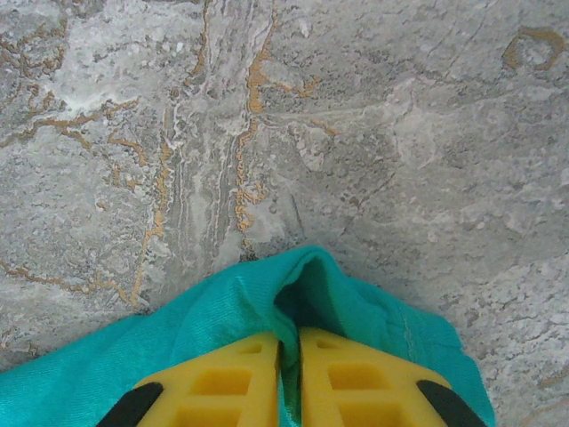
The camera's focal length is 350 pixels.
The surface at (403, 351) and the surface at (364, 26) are 9.1cm apart.
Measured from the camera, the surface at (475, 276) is 10.0cm away.
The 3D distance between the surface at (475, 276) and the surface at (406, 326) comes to 2.5cm.
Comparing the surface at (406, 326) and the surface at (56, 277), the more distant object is the surface at (56, 277).
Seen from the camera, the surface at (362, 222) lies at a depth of 10.3cm.
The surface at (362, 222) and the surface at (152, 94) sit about 7.6cm from each other.
